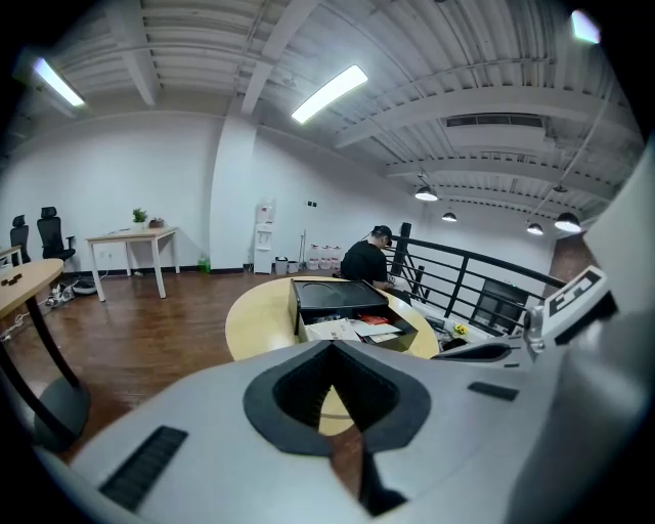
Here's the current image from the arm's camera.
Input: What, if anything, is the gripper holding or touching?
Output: Nothing appears to be held.
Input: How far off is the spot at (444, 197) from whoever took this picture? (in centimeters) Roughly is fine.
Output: 412 centimetres
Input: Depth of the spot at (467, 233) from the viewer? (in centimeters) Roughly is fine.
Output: 415 centimetres
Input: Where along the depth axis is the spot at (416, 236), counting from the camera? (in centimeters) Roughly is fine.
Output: 557 centimetres
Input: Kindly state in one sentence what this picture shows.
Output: The picture shows a wide-angle view of an office-like room in which a gripper faces a rounded table bearing an open dark container, with a person near a black railing beyond it.
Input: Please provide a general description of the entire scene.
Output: The photo shows a spacious indoor room with pale walls, a dark wooden floor and an exposed white ceiling with bright lights, viewed through a wide-angle lens. In front of the grey device in the foreground, a dark open container with papers and other items rests on a light yellow rounded table. A person in dark clothing and a cap is beyond the table near a black railing, while a small table with a potted plant, black office chairs and a water dispenser are visible farther back.
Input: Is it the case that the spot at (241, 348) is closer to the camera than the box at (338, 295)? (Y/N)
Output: Y
